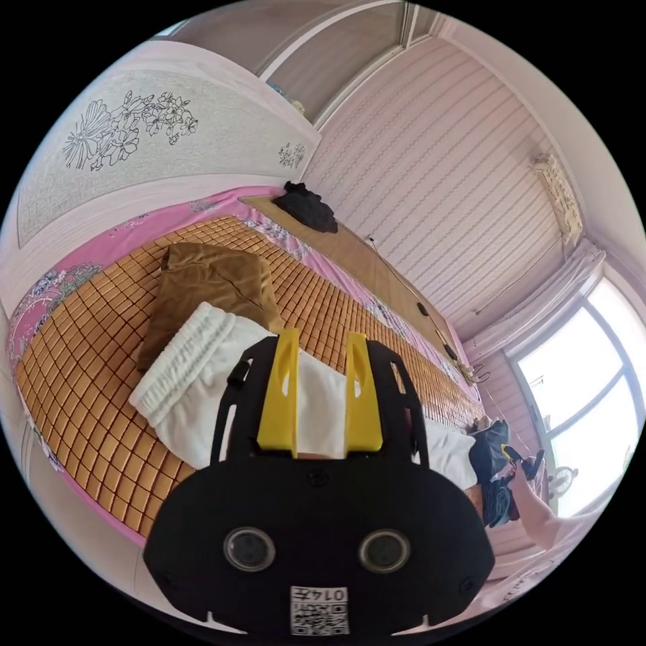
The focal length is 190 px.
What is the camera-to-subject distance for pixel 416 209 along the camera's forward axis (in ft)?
4.462

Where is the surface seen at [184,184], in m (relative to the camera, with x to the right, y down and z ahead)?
(-0.491, -0.509, 0.427)

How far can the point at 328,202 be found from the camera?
1.461m

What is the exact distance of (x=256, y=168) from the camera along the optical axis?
73.7 cm

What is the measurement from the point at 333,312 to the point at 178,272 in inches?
18.11

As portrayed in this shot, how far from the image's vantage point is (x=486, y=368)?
1664 millimetres

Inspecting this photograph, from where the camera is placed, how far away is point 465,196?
45.23 inches

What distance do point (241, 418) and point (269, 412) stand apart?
0.46 inches

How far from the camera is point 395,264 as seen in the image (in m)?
1.722

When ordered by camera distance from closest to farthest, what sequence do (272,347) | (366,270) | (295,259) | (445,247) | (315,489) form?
(315,489) → (272,347) → (295,259) → (366,270) → (445,247)

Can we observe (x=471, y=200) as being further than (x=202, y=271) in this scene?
Yes

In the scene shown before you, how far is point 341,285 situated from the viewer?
2.583 ft

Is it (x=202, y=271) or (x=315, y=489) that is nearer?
(x=315, y=489)

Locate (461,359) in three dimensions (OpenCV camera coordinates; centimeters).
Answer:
(123.4, 26.2, 143.5)

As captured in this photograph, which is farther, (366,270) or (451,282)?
(451,282)

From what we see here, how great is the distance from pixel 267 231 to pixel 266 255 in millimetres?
194

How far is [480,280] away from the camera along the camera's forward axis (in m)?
1.606

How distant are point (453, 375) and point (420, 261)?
3.720ft

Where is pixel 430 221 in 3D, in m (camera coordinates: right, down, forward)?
(0.954, -0.980, 1.397)

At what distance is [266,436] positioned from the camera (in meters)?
0.061

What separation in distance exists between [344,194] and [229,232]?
1307 millimetres

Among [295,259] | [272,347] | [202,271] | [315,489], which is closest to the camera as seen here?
[315,489]

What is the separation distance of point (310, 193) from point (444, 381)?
4.740 feet
